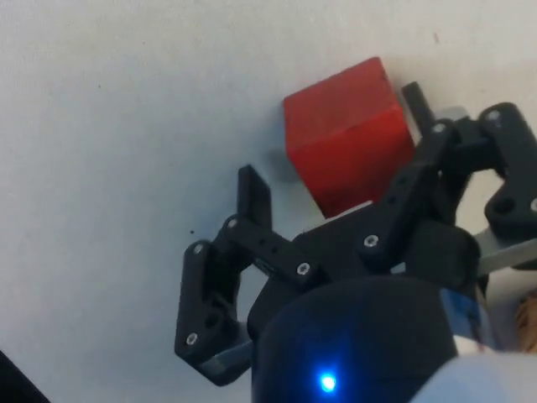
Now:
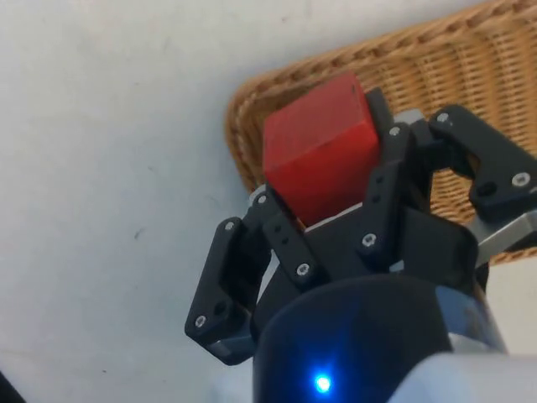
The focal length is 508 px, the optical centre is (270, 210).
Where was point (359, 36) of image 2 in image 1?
out of view
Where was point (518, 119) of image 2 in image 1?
out of view
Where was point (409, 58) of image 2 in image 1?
out of view
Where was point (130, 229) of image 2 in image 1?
out of view
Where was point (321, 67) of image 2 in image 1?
out of view
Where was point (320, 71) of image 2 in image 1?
out of view
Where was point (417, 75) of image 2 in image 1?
out of view
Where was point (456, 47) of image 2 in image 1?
out of view
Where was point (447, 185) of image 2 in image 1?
out of view
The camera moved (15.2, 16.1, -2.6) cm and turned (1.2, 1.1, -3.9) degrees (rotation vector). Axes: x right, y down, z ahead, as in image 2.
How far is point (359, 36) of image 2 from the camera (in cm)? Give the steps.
Match in image 1: out of view, so can't triangulate
Estimated depth ≈ 34.5 cm
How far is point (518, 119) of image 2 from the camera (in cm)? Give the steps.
Match in image 1: out of view, so can't triangulate
Estimated depth ≈ 36.8 cm
